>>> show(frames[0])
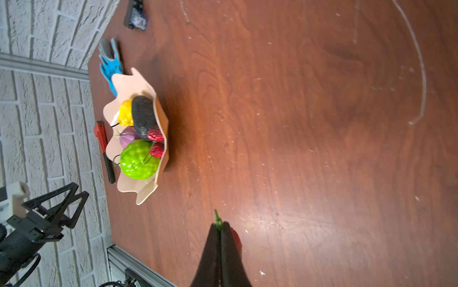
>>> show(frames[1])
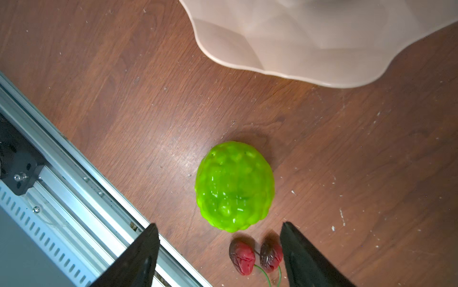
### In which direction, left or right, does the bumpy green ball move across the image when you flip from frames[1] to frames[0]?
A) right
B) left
B

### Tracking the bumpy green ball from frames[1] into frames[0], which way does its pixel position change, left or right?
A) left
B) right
A

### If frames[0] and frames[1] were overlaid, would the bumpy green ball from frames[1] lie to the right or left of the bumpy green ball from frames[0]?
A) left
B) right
B

